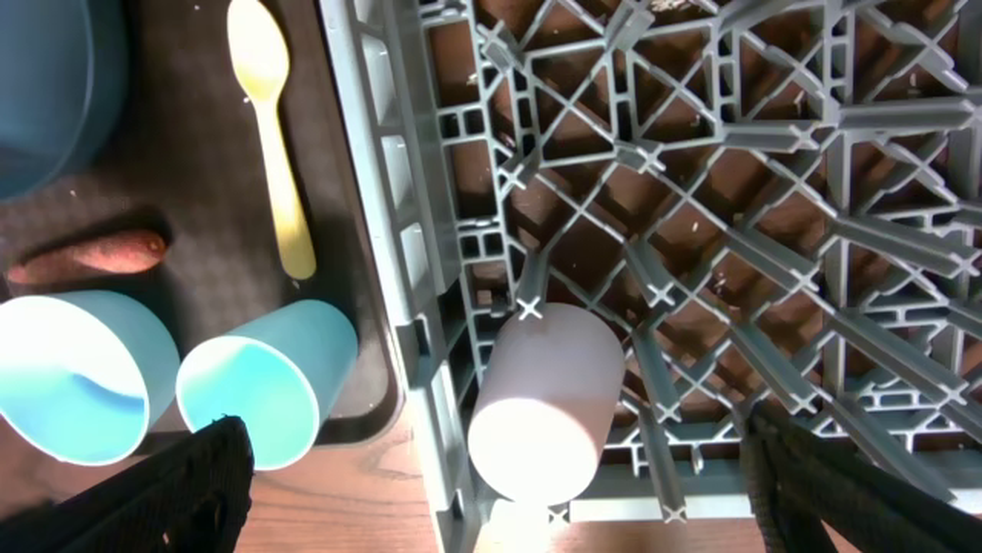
With respect to the fingers, the small pale blue bowl near (89, 361) is located on the left.
The lateral and vertical move bringing the gripper in line with the spoon near (257, 45) is 5 inches left and 3 inches up.
Your fingertips get to the dark blue bowl near (63, 36) if you move the hand 10 inches left, 3 inches up and 10 inches forward.
The carrot near (128, 252) sits 12 inches from the gripper's fingertips.
